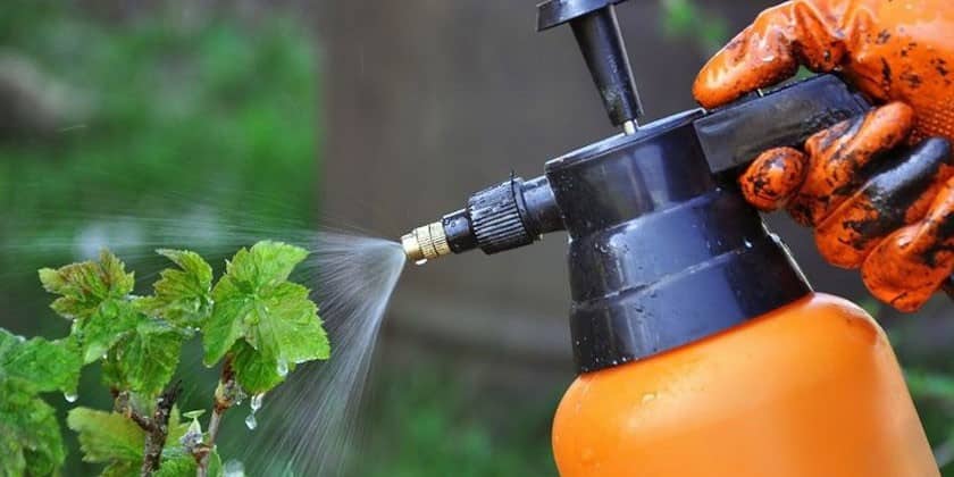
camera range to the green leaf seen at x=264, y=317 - 769 millimetres.
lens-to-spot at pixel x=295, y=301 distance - 775 millimetres.
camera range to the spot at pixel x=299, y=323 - 774 millimetres.
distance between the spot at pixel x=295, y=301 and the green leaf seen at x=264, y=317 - 14 millimetres.
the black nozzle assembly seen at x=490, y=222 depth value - 813 millimetres.
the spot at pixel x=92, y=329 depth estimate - 774 millimetres.
